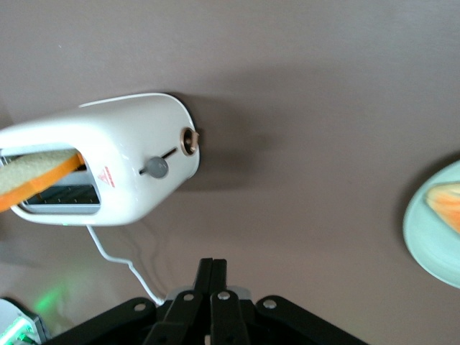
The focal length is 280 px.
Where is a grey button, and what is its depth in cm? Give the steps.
Location: (157, 168)
Endpoints: (149, 160), (165, 174)
Apparent size = sqrt((165 - 149)^2 + (174 - 160)^2) = 21 px
Actual size: about 2.2 cm
Distance = focal length * actual size / apparent size = 280 * 2.2 / 21 = 29.3 cm
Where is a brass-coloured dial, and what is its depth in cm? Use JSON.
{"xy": [189, 141], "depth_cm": 37.3}
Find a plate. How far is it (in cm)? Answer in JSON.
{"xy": [431, 241], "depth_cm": 35.8}
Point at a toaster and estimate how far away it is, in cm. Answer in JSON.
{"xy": [122, 151], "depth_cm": 27.3}
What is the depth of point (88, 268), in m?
0.641
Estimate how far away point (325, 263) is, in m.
0.435
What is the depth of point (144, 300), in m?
0.107
